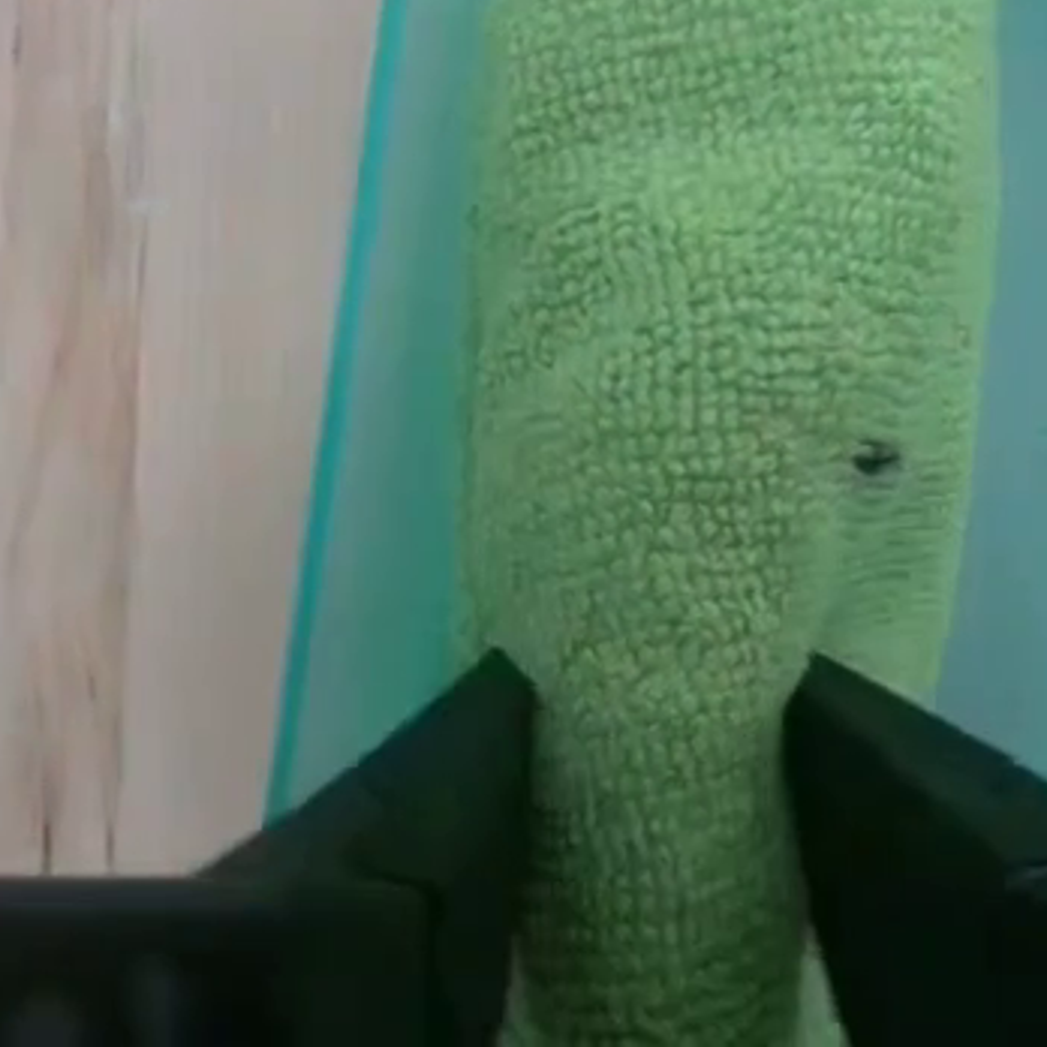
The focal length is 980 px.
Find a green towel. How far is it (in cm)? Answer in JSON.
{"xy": [735, 218], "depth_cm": 9.5}
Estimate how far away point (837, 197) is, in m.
0.10
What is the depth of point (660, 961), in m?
0.09
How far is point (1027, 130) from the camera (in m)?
0.15
